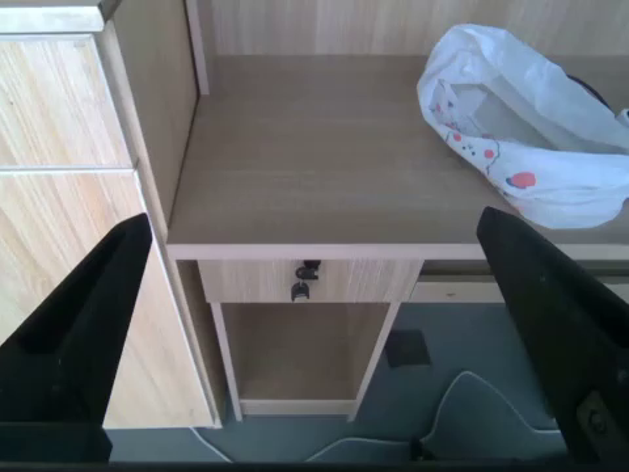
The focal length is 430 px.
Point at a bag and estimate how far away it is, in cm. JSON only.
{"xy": [513, 116], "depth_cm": 62.8}
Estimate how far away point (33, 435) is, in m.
0.066
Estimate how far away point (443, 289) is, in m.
0.580
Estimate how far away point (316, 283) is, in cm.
55.8
